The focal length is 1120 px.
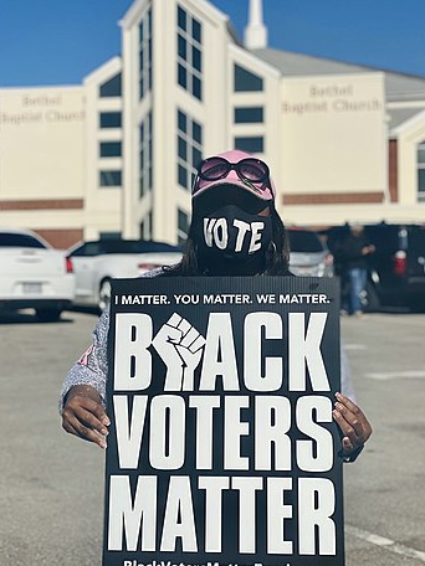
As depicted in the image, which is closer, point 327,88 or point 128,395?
point 128,395

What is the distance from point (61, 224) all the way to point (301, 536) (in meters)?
49.1

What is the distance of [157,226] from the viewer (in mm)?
47069

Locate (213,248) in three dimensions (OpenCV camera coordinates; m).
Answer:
(0.00, -0.09, 3.02)

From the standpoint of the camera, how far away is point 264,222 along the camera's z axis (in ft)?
9.97

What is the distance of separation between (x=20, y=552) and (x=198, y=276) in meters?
2.84

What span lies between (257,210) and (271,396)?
0.60 meters

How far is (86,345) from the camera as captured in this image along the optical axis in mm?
14994

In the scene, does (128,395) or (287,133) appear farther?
(287,133)

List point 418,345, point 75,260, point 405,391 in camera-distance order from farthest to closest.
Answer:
1. point 75,260
2. point 418,345
3. point 405,391

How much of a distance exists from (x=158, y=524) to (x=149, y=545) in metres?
0.05

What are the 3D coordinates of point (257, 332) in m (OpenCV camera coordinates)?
(0.11, 0.12, 2.76)

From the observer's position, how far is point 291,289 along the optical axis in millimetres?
2786

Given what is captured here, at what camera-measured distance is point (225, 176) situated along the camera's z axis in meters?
3.08

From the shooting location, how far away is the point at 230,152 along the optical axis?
3.21 m

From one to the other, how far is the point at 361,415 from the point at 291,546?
0.37 meters

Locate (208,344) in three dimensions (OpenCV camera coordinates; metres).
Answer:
(-0.01, 0.15, 2.77)

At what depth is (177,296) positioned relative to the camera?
2792mm

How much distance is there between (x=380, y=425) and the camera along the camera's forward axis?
9.18 meters

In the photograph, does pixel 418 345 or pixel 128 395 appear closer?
pixel 128 395

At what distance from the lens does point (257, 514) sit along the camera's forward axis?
273cm

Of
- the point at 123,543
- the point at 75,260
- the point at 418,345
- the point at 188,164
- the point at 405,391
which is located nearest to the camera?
the point at 123,543

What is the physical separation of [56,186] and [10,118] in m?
3.88
